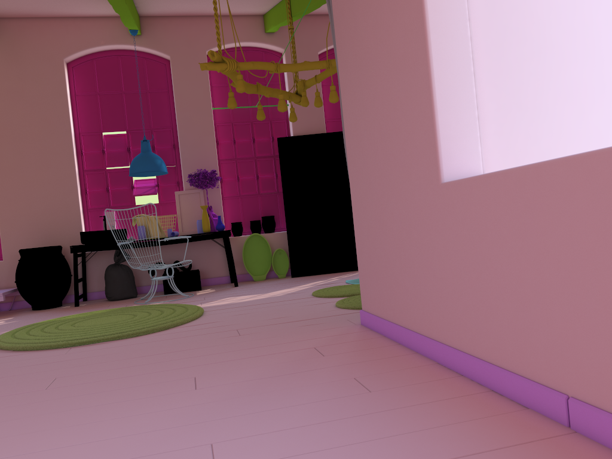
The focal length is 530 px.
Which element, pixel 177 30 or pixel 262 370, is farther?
pixel 177 30

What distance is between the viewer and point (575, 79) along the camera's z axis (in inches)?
111

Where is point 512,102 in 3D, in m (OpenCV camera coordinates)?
(1.07, -0.69, 2.75)

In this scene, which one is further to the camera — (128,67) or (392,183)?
(128,67)

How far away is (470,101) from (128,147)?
6547 mm

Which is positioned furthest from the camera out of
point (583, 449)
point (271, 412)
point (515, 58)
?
point (515, 58)

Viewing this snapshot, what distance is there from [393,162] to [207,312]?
9.87 feet

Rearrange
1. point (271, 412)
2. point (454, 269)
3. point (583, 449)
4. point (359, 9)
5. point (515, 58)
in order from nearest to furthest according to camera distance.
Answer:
1. point (583, 449)
2. point (271, 412)
3. point (454, 269)
4. point (515, 58)
5. point (359, 9)

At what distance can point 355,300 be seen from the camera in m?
4.94

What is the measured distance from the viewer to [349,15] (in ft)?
11.7

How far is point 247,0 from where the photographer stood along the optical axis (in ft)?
22.5

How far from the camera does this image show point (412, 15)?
268cm

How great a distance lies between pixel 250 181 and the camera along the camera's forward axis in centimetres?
850

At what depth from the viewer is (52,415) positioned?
255 cm

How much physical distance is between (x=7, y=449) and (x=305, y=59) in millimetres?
7427

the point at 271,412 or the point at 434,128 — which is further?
the point at 434,128

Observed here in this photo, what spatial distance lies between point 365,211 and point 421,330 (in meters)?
1.01

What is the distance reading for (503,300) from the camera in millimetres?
2158

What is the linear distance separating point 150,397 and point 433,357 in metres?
1.48

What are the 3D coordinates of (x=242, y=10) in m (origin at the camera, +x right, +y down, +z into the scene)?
(-0.92, -3.29, 7.73)

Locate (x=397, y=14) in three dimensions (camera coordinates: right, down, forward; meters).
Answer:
(0.49, -1.19, 2.85)

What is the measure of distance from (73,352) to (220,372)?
162cm

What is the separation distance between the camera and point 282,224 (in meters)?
8.62
